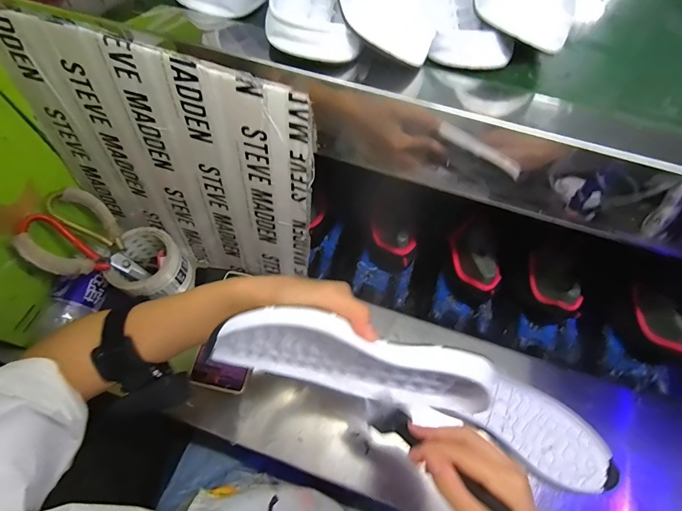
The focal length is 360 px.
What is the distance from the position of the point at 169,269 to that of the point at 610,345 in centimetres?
68.9

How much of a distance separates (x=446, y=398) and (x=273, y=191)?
0.932 feet

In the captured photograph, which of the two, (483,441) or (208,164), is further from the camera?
(208,164)

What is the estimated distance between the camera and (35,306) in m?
0.507

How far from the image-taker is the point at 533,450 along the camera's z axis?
1.544ft

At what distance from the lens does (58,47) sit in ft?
1.107

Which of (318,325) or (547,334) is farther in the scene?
(547,334)

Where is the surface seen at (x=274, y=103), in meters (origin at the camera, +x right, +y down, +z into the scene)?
(-0.057, -0.131, 0.310)

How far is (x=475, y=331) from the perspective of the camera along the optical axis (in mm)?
591

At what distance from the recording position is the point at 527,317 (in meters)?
0.594

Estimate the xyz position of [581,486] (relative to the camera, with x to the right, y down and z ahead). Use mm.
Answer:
(302, 289, 450)

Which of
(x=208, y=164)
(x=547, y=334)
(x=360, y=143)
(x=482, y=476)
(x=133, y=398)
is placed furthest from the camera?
(x=547, y=334)

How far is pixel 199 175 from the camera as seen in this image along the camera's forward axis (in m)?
0.416

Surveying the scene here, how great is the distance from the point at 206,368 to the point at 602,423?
0.559 metres

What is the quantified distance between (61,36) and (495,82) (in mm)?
392

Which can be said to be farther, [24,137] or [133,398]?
[24,137]

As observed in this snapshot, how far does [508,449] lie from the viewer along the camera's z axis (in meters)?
0.471

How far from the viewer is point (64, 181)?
0.490 m

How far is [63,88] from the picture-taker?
37.4 centimetres

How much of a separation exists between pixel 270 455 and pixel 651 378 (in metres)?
0.608

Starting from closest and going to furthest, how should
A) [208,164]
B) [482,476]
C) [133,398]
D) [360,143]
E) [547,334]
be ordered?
1. [482,476]
2. [133,398]
3. [208,164]
4. [360,143]
5. [547,334]

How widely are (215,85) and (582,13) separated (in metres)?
0.353

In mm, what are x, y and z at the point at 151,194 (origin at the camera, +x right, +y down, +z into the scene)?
(-252, -81, 480)
